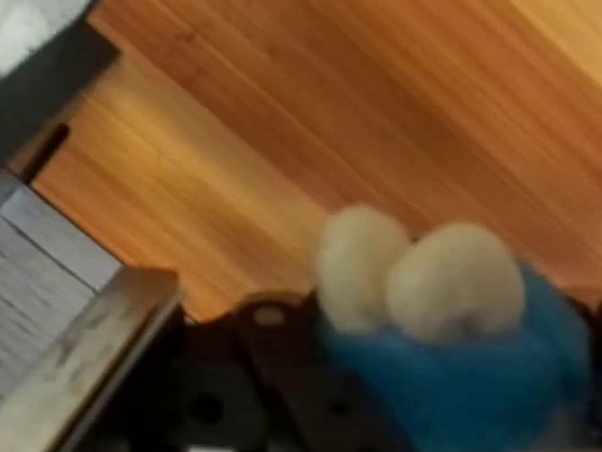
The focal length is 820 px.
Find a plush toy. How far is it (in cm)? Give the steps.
Pixel: (457, 332)
Edge pixels: (322, 332), (586, 332)
Apparent span = 586 - 322 = 264 px
True span ≈ 4.0 cm
Distance from the camera = focal length · true span / apparent span = 820 · 4.0 / 264 = 12.4 cm
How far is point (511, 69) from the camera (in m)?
0.164
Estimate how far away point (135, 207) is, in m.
0.203
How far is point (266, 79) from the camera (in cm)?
17.7
